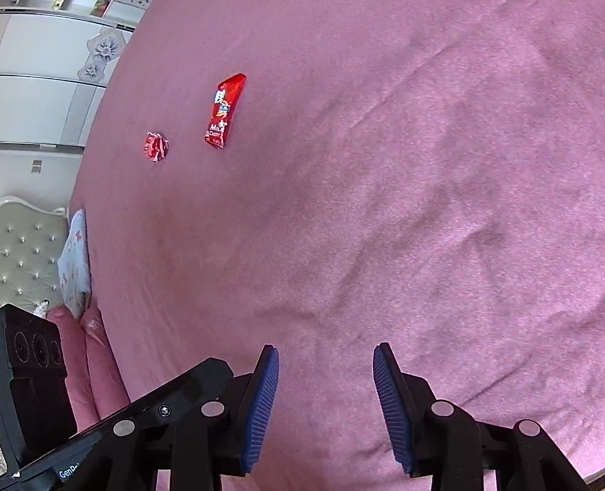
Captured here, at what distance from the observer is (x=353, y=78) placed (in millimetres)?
260

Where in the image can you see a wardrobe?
(28, 69)

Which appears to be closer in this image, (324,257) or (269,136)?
(324,257)

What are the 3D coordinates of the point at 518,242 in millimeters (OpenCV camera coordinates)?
(147, -6, 167)

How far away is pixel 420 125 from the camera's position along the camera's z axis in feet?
0.716

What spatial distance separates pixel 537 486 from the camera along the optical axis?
0.113 ft

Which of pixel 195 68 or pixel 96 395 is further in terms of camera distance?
pixel 96 395

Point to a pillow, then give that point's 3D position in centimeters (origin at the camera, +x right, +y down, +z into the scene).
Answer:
(75, 260), at (-100.7, 3.4, 105.7)

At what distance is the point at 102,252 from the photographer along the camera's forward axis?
0.865 meters

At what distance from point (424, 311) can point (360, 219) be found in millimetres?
95

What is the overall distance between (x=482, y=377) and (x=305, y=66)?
35.3cm

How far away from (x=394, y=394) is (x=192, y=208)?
0.423 m

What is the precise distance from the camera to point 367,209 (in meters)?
0.251

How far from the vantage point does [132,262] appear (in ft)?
2.093

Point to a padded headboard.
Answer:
[4, 260]

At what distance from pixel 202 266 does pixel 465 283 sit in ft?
1.141

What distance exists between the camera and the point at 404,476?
198mm

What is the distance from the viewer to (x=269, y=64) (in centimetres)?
34.3

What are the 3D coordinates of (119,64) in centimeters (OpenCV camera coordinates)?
(-88.9, -89.9, 106.0)

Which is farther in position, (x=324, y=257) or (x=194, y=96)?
(x=194, y=96)
